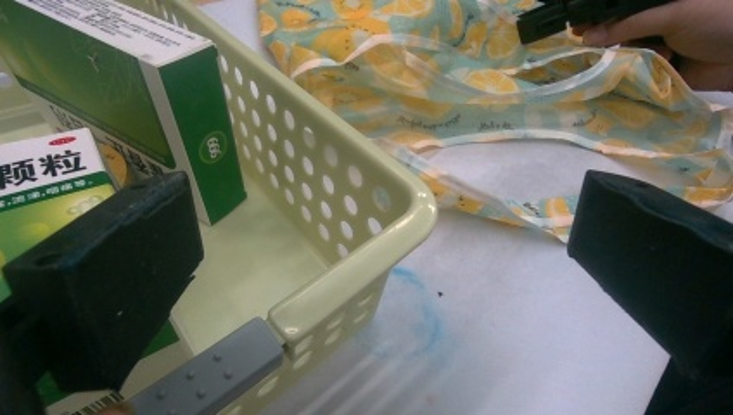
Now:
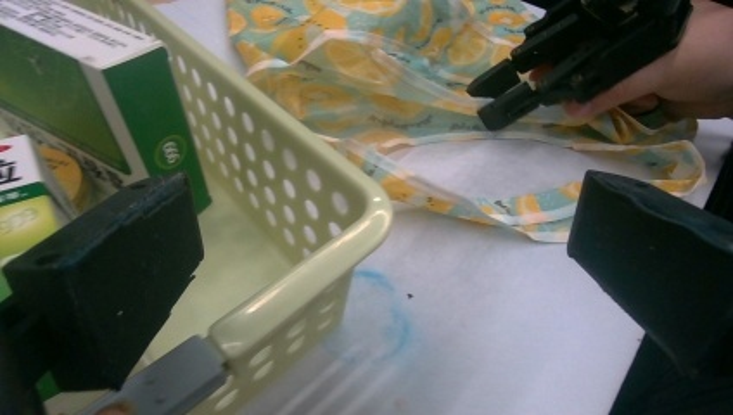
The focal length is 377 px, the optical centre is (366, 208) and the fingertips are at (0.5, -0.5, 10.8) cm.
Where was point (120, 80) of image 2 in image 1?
[173, 77]
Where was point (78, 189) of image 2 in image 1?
[124, 181]
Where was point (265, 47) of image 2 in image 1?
[308, 47]
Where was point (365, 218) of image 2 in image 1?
[410, 213]
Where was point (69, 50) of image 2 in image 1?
[128, 49]
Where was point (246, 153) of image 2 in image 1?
[285, 149]
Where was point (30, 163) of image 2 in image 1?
[93, 153]
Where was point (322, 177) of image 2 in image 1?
[364, 172]
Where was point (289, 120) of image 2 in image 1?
[331, 116]
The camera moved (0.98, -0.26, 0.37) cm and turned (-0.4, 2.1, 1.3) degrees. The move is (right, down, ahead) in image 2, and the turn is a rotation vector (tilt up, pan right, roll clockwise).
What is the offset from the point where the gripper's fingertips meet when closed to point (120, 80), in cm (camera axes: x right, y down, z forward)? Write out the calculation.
In image 1: (173, 77)
Lens distortion: small
Corrected for the turn = (173, 77) rotated by (0.4, -2.1, -1.3) degrees = (152, 76)
Disparity in x = 152 - 120 = 32 px
Pixels from centre = 152 - 366 = -214 px
Depth = (focal length * move right - pixels from centre * move ahead) / disparity = (377 * 0.98 - (-214) * 0.37) / 32 = (369.46 - (-79.18)) / 32 = 448.64 / 32 = 14.0 cm
Right of the camera: about -9.3 cm
Down from the camera: about -4.8 cm
Offset = (right, down, depth) - fingertips = (-9.3, -4.8, 14.0) - (0.5, -0.5, 10.8) = (-9.8, -4.3, 3.2) cm
Would closing now pinch that exact spot? no
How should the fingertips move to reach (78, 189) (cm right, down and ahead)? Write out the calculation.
In image 1: (124, 181)
Lens distortion: small
Corrected for the turn = (124, 181) rotated by (0.4, -2.1, -1.3) degrees = (103, 183)
Disparity in x = 103 - 78 = 25 px
Pixels from centre = 103 - 366 = -263 px
Depth = (focal length * move right - pixels from centre * move ahead) / disparity = (377 * 0.98 - (-263) * 0.37) / 25 = (369.46 - (-97.31)) / 25 = 466.77 / 25 = 18.7 cm
Right of the camera: about -14.5 cm
Down from the camera: about -0.9 cm
Offset = (right, down, depth) - fingertips = (-14.5, -0.9, 18.7) - (0.5, -0.5, 10.8) = (-15.0, -0.4, 7.9) cm
Would closing now pinch that exact spot? no
